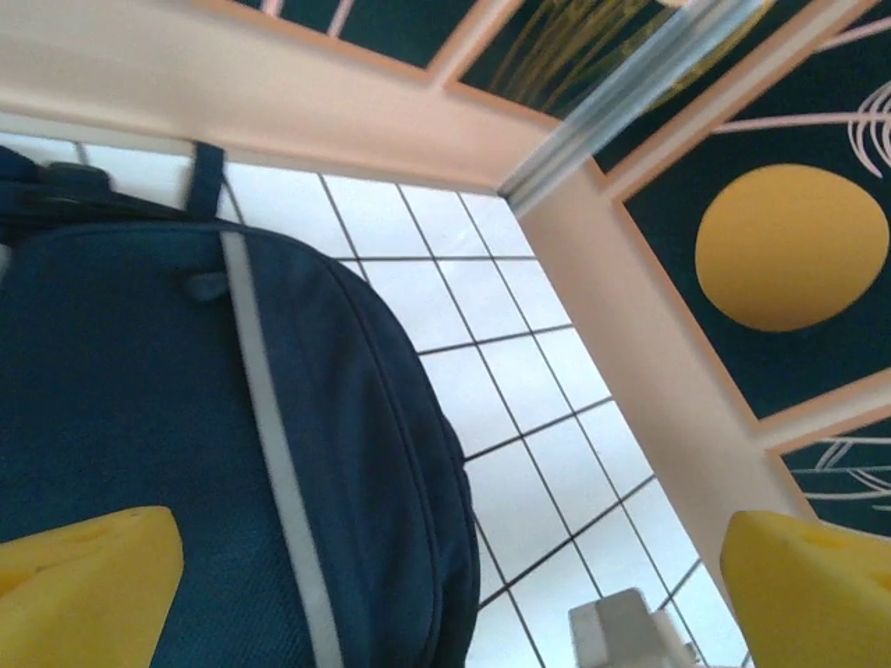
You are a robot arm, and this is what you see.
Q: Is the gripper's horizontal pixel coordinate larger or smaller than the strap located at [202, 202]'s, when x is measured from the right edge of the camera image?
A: Smaller.
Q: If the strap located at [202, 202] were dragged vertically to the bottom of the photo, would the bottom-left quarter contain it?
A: Yes.
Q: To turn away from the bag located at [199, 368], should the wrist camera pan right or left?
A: Right.
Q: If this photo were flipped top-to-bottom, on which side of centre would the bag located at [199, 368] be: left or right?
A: Left.
